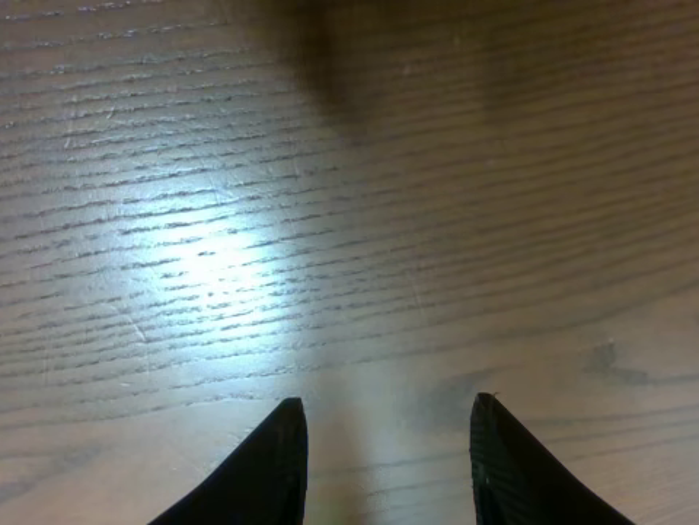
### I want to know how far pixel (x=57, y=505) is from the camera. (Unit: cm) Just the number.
21

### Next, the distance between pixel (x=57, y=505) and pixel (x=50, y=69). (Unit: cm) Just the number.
18

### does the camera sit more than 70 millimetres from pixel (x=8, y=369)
Yes.

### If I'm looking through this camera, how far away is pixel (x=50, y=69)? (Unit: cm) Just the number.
12

